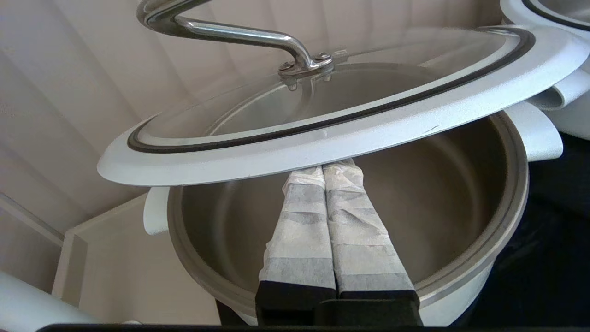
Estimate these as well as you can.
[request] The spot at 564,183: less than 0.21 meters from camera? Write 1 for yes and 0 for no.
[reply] 0
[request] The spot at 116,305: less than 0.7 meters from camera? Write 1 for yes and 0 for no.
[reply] 1
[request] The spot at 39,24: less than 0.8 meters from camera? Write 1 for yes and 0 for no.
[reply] 1
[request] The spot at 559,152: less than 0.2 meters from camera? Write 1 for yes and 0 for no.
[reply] 0
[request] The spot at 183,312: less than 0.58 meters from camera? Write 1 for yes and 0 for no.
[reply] 1
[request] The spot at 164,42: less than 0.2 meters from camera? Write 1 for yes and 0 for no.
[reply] 0
